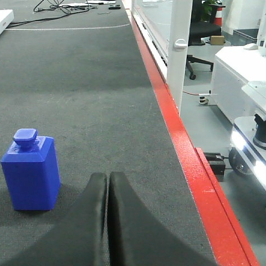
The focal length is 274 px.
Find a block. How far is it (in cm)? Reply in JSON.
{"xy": [31, 171], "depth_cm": 27.9}
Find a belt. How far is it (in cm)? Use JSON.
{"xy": [69, 72], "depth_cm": 72.7}
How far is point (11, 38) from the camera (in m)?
1.10
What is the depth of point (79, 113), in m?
0.51
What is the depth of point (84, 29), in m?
1.23
